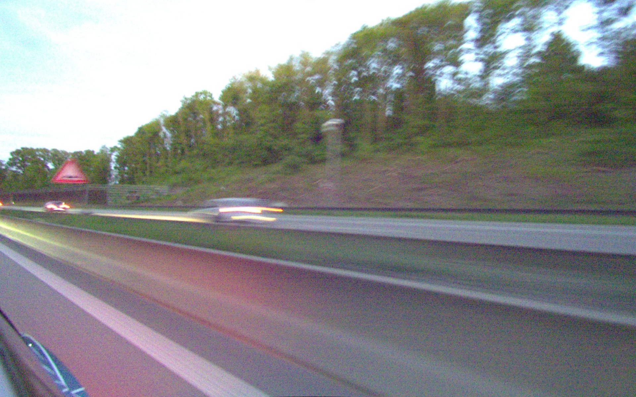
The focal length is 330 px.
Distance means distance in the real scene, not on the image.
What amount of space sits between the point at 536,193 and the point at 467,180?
285 inches

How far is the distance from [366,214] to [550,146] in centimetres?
2656

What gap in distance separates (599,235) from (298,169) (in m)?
49.3

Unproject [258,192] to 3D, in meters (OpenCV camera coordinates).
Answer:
(-8.76, -0.77, 53.12)

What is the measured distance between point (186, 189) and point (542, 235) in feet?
225

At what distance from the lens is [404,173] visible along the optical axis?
137ft

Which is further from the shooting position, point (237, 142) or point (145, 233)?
point (237, 142)

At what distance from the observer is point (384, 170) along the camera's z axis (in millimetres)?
44374

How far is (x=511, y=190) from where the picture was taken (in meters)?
30.1

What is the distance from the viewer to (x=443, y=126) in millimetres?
47206

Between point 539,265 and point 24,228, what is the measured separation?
16.0 meters

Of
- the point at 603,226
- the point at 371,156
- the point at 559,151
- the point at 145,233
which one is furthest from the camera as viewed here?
the point at 371,156

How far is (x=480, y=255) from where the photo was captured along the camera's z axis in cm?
378

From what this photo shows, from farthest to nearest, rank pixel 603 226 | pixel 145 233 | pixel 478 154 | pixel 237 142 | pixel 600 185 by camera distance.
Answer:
pixel 237 142, pixel 478 154, pixel 600 185, pixel 603 226, pixel 145 233

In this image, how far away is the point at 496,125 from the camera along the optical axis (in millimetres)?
40852

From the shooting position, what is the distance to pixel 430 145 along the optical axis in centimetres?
4834

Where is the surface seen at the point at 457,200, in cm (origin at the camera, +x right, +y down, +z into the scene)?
(1365, 29, 3114)

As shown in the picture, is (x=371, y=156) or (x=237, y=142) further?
(x=237, y=142)

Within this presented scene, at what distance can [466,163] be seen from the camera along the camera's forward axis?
39.5 meters

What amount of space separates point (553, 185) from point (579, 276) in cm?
3168

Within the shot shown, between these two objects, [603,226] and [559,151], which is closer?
[603,226]

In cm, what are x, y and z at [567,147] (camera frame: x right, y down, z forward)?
(2566, -489, 3337)

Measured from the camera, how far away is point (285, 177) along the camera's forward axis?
5818cm
